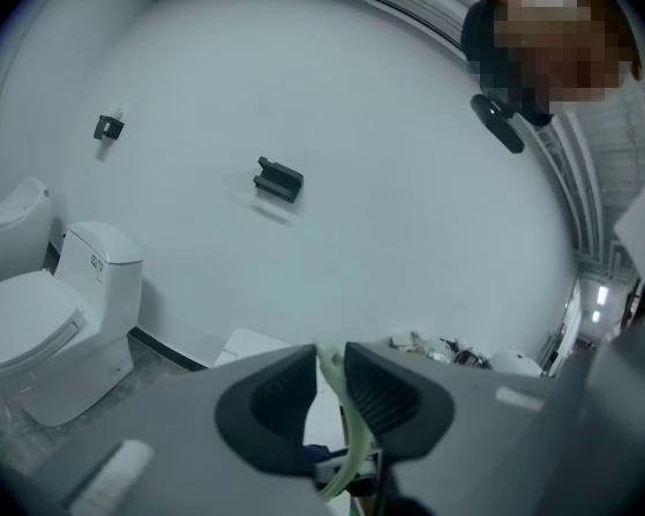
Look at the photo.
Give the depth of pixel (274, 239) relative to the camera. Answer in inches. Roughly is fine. about 27 in
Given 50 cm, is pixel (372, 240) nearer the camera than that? no
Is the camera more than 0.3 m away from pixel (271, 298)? yes
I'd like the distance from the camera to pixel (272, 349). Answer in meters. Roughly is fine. about 0.59 m
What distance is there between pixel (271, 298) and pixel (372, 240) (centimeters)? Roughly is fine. about 50 cm
